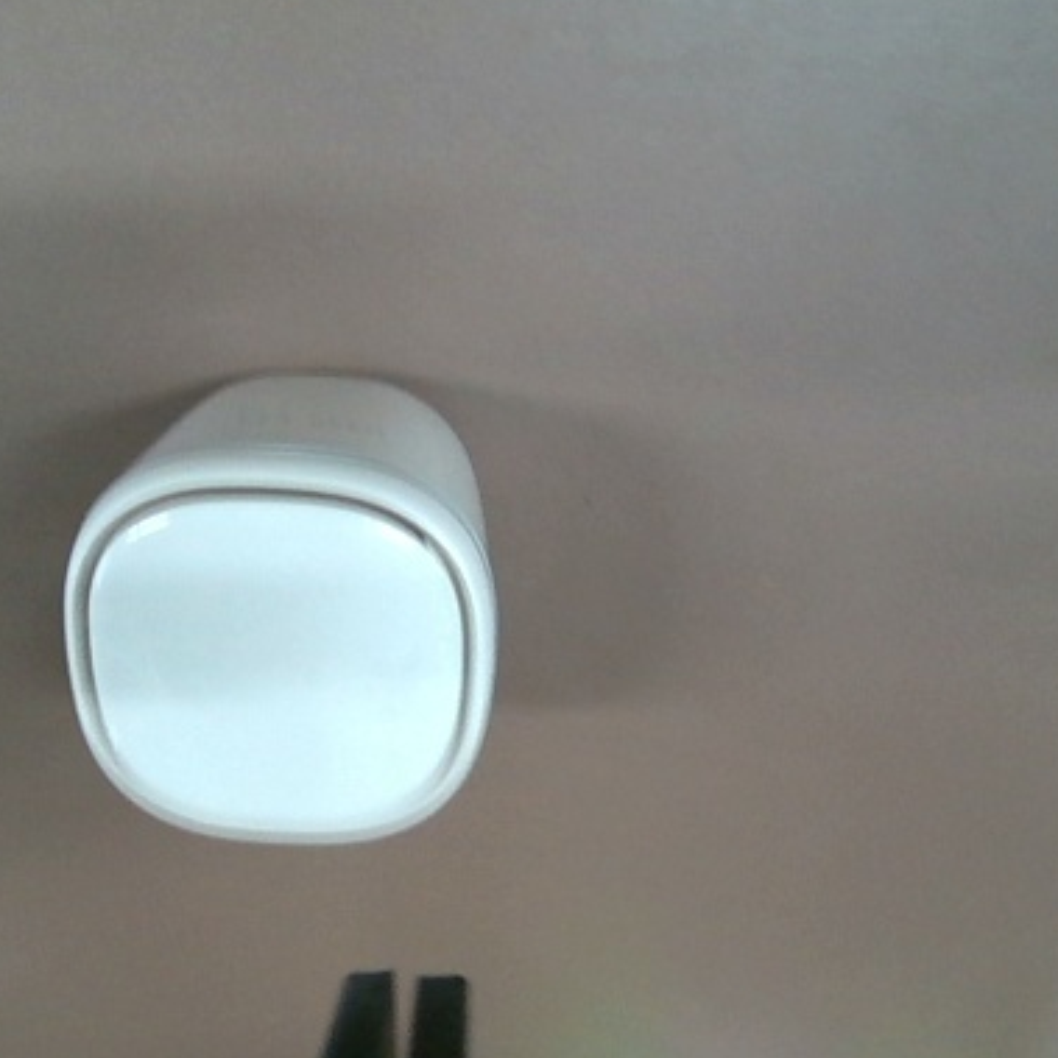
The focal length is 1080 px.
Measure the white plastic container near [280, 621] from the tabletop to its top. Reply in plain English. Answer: The white plastic container near [280, 621] rises 5.6 in from the tabletop.
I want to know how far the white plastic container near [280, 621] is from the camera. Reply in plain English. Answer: The distance between the lens and the white plastic container near [280, 621] is 12.5 in.
